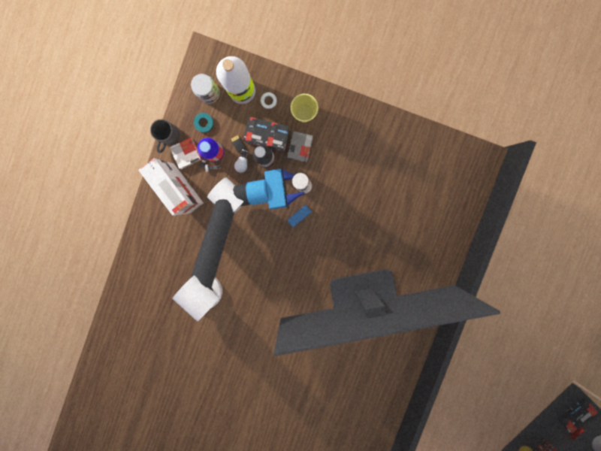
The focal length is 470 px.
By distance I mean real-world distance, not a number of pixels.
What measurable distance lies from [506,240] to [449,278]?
1018 mm

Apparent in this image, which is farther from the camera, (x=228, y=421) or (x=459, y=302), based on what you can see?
(x=228, y=421)

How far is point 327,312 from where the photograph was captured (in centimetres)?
151.0

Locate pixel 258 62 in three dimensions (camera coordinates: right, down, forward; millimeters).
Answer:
(-140, -548, 1586)

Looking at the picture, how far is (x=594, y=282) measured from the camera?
97.37 inches

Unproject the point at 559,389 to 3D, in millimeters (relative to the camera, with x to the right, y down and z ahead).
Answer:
(1372, 870, 2506)

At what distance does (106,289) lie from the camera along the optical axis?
5.352 feet

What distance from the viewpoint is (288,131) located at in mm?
1543

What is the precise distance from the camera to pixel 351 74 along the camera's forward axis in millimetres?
2422

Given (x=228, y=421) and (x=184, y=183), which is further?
(x=228, y=421)

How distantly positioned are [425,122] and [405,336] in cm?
73.2

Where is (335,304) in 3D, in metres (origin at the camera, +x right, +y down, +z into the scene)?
(0.120, 0.271, 1.619)

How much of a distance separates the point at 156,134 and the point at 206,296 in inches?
23.79

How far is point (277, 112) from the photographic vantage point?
1595mm

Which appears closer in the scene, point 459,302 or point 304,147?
point 459,302

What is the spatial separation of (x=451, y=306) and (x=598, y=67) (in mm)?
1869

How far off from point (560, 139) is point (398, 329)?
5.887ft

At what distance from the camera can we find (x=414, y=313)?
1.313m

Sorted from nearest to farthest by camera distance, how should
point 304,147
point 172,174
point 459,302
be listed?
point 459,302
point 172,174
point 304,147

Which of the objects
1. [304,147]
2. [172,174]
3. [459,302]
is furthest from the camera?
[304,147]

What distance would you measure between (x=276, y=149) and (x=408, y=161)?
0.449m

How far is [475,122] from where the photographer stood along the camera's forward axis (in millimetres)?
2432

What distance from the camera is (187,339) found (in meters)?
1.639
